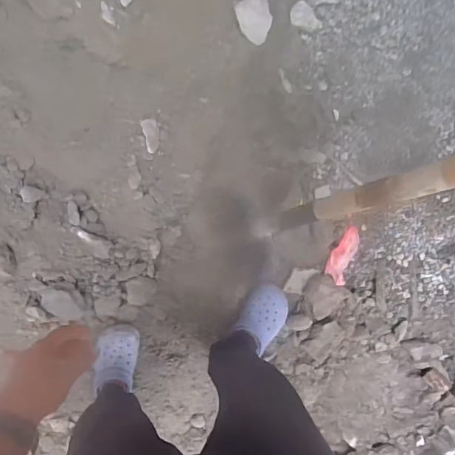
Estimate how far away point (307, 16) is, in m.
0.920
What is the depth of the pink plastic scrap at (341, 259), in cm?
125.6
